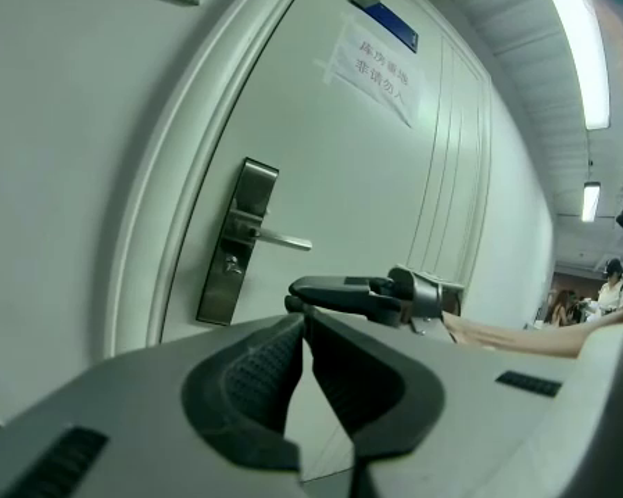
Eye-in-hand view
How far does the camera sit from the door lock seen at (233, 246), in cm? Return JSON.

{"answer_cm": 37.9}

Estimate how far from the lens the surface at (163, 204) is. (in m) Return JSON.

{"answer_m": 0.312}

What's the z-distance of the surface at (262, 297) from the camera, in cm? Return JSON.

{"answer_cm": 43.6}

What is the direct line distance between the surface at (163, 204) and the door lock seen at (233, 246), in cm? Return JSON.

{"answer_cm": 14.8}

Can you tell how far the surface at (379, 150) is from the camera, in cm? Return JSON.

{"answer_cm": 48.2}

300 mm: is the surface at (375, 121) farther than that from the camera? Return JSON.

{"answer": true}

